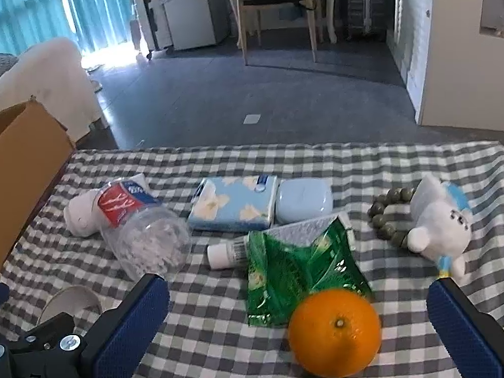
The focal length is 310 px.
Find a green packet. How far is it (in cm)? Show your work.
Position in the image: (284, 271)
Endpoints: (248, 281), (356, 265)
Apparent size = √((356 − 248)² + (281 − 265)²) = 109 px
True size ≈ 7.7 cm
Depth = focal length × true size ÷ apparent size = 310 × 7.7 ÷ 109 = 21.9 cm
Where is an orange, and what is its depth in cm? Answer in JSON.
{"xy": [334, 328], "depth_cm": 15.7}
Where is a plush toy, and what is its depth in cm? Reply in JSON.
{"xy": [440, 209], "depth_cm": 19.8}
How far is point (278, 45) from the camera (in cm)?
212.2
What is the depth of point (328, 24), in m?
2.040
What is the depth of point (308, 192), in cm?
26.8
